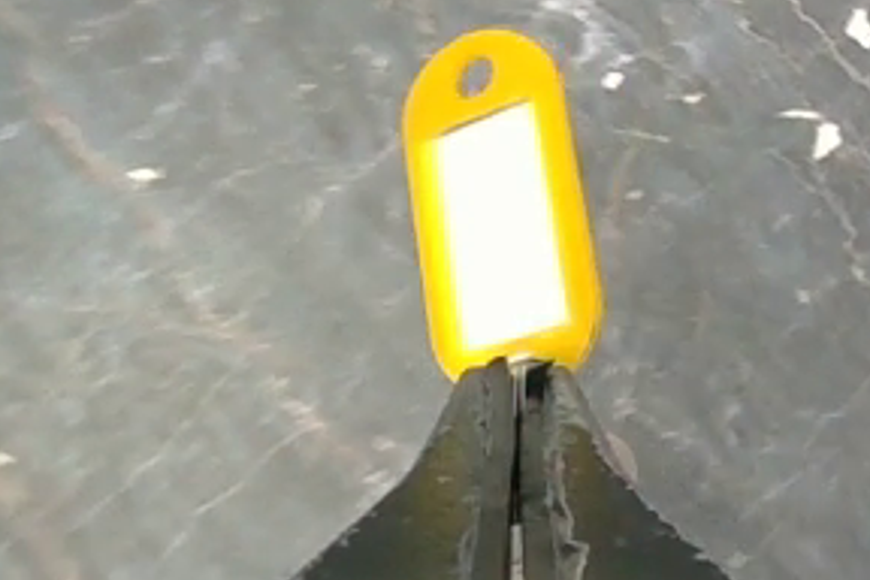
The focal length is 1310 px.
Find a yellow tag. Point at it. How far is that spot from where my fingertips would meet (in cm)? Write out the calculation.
Where the fingertips would meet: at (520, 393), depth ~ 15.0 cm
Yellow tag: at (481, 128), depth ~ 16.3 cm
Ahead = object depth - fingertip depth = 16.3 - 15.0 = 1.3 cm
Right of the fingertips ~ -0.5 cm
Down from the fingertips ~ -3.1 cm
Distance = sqrt(ahead**2 + right**2 + down**2) = sqrt(1.3**2 + (-0.5)**2 + (-3.1)**2) = 3.4 cm
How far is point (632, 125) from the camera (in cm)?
24.9
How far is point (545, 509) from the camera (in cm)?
10.2
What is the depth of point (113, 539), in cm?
22.2
